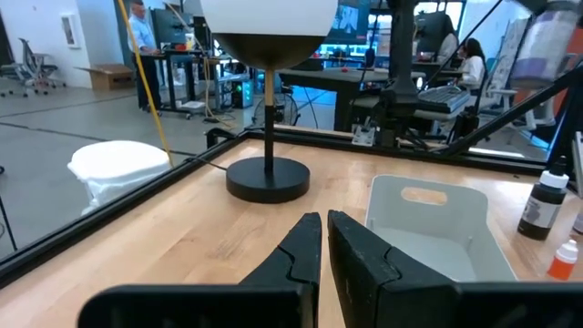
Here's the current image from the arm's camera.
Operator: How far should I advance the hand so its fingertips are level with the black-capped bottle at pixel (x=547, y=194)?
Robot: 10.0 inches.
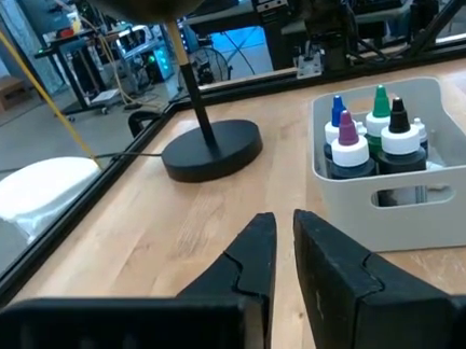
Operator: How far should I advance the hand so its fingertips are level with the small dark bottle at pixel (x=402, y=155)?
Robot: 6.2 inches.
